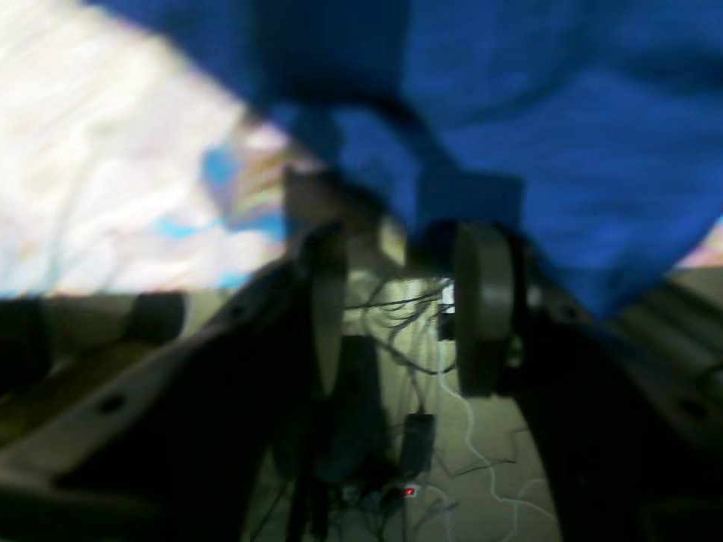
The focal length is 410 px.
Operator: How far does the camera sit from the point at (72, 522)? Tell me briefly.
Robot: 4.7 cm, roughly.
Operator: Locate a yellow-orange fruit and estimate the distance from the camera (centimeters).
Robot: I can't find the yellow-orange fruit in this picture.
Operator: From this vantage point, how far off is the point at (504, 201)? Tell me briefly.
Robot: 16.3 cm.
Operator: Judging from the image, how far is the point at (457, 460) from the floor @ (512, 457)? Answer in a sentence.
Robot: They're about 17.3 cm apart.
